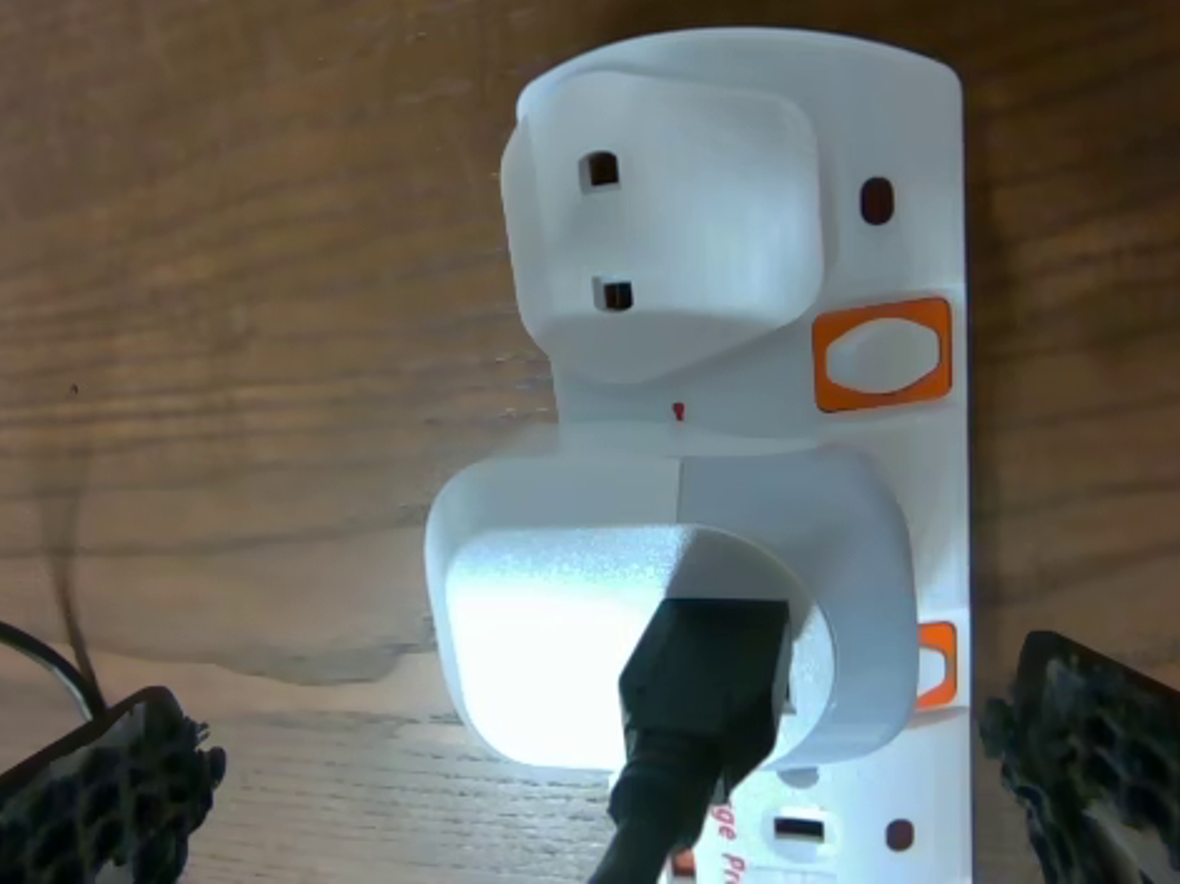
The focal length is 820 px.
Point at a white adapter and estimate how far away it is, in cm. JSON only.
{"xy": [735, 219], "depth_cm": 11.6}
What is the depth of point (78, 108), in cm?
17.6
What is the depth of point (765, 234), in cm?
11.5
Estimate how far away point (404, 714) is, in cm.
19.5
